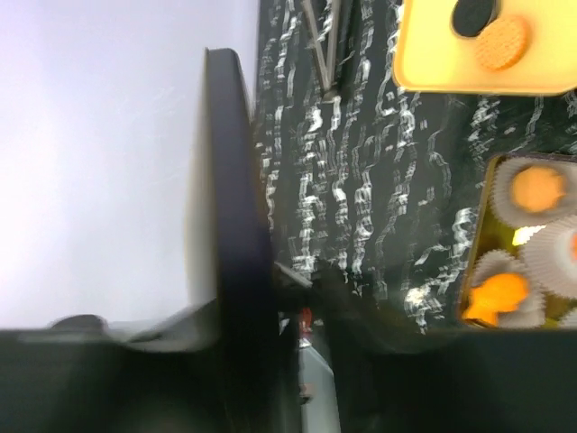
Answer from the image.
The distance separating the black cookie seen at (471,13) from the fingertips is 14 in.
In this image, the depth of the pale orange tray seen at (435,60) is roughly 16 in.
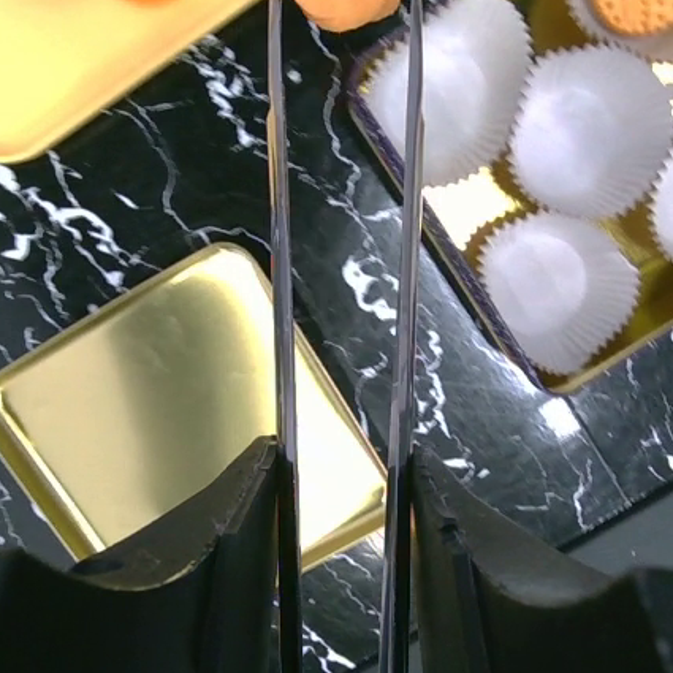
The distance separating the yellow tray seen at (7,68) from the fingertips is 11 in.
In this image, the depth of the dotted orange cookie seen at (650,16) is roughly 11 in.
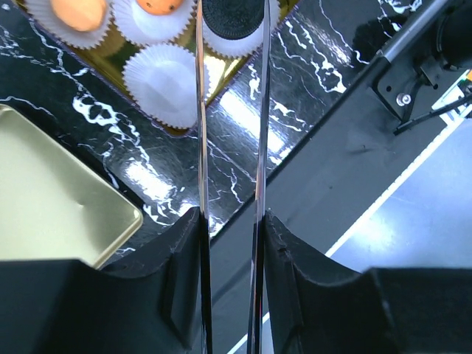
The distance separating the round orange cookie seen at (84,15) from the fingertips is 9 in.
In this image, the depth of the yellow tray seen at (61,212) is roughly 12 in.
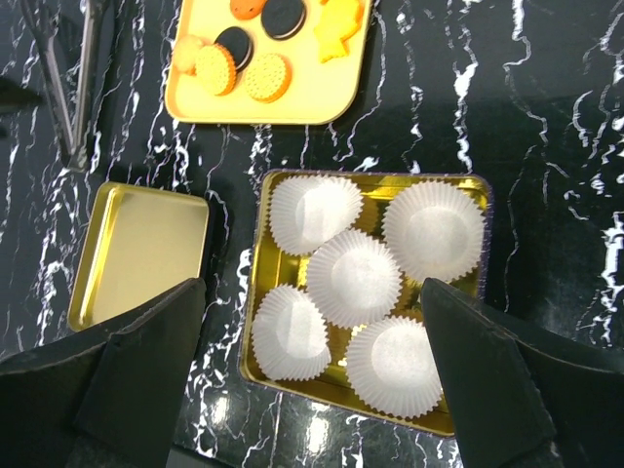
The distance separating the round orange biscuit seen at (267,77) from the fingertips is 11 in.
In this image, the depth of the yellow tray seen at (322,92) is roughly 14 in.
